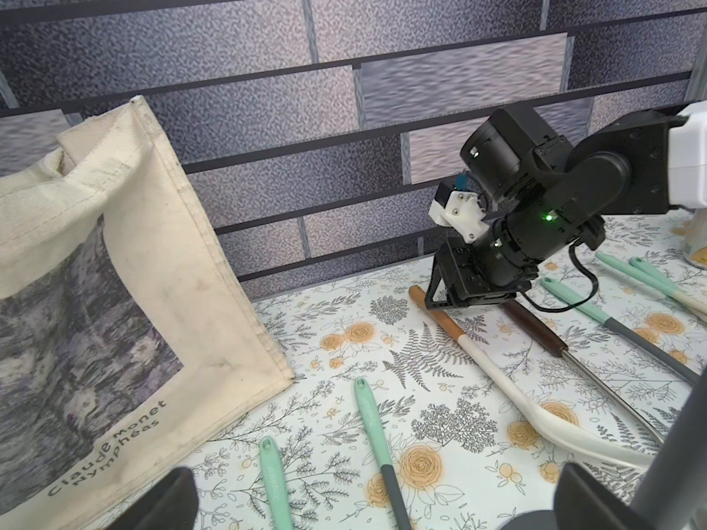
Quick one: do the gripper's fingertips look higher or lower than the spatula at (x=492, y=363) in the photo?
lower

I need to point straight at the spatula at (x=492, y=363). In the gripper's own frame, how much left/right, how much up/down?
right 14.1 cm / down 19.0 cm

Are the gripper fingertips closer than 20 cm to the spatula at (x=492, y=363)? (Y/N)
N

